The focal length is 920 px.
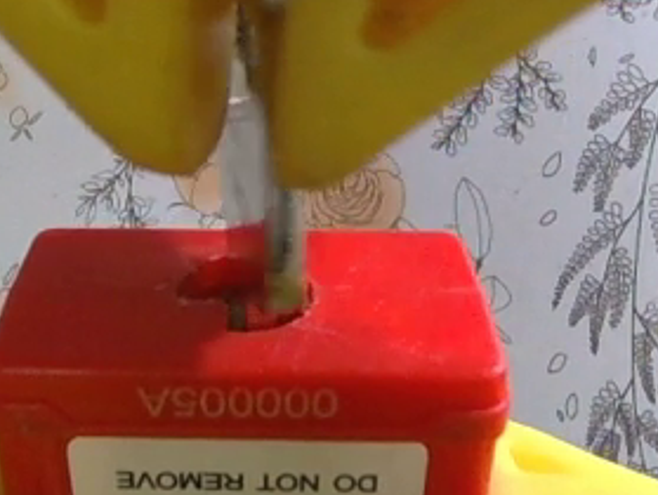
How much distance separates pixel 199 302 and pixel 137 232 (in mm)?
12

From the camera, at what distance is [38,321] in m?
0.069

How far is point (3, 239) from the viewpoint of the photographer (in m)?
0.249

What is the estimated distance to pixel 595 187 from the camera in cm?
23.1

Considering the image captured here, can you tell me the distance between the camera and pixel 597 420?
0.228 metres

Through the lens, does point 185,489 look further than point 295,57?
Yes

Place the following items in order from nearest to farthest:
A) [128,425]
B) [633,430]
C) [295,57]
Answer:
[295,57] < [128,425] < [633,430]

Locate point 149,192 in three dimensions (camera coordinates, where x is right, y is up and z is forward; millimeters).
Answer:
(-48, 15, 245)

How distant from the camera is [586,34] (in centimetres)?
23.2

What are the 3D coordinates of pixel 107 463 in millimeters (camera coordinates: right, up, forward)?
(-16, -16, 68)

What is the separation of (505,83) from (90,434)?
0.186 m

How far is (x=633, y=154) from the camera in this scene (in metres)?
0.230

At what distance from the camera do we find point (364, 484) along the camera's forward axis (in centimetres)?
7.1

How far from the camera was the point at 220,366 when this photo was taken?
0.217 feet

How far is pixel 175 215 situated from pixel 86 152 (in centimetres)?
3.2

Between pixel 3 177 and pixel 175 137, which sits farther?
pixel 3 177

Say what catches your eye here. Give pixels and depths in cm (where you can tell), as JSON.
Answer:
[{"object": "red padlock", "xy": [246, 383], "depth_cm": 6.6}, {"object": "key", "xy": [270, 201]}]
